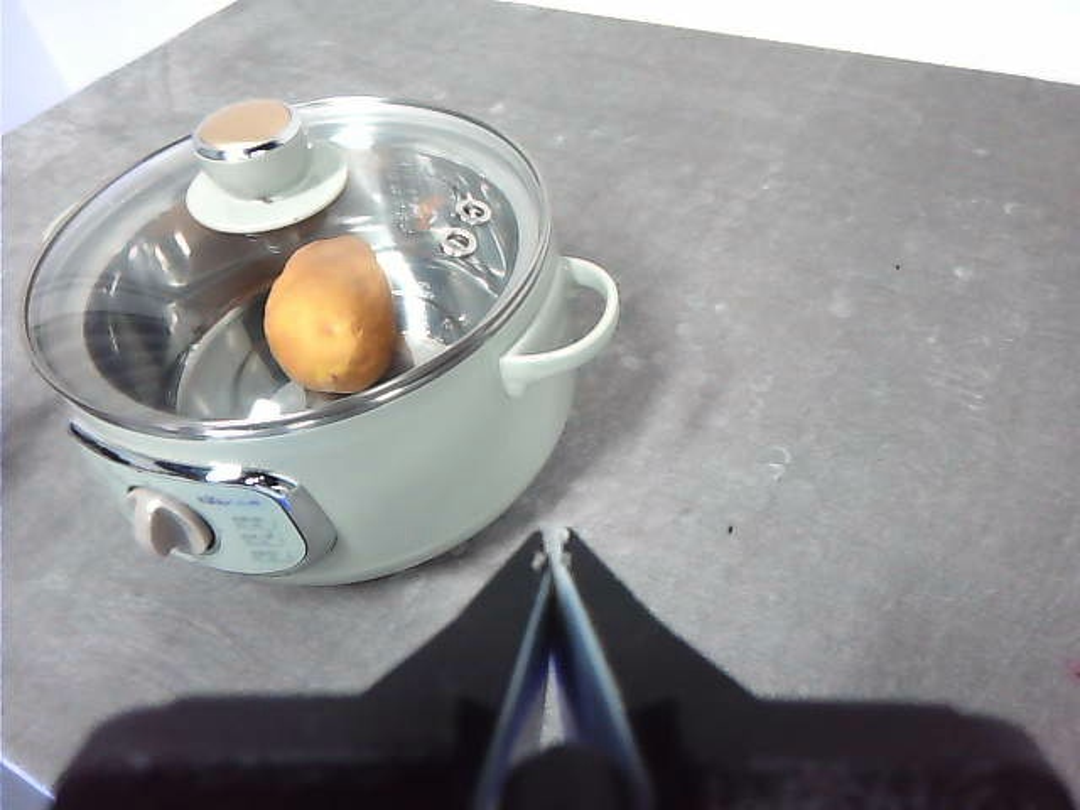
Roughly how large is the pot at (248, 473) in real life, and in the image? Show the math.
Real size ≈ 22.8 cm
Opposite edges: (106, 480), (544, 192)
Size in the image = √((544 - 106)² + (480 - 192)²) = 524 px
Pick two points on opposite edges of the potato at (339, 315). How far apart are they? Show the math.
Real size ≈ 6.3 cm
Opposite edges: (266, 329), (392, 306)
Size in the image = √((392 - 266)² + (329 - 306)²) = 128 px
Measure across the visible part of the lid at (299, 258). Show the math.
Real size ≈ 23.3 cm
Opposite edges: (26, 327), (544, 197)
Size in the image = √((544 - 26)² + (327 - 197)²) = 534 px
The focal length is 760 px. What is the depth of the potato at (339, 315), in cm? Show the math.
Depth = focal length × real size / size in the image = 760 × 6.3 / 128 = 37.4 cm
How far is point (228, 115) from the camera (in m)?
0.321
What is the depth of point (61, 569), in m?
0.407
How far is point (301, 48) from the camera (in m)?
0.809
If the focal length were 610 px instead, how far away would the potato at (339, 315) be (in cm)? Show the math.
Depth = focal length × real size / size in the image = 610 × 6.3 / 128 = 30.0 cm
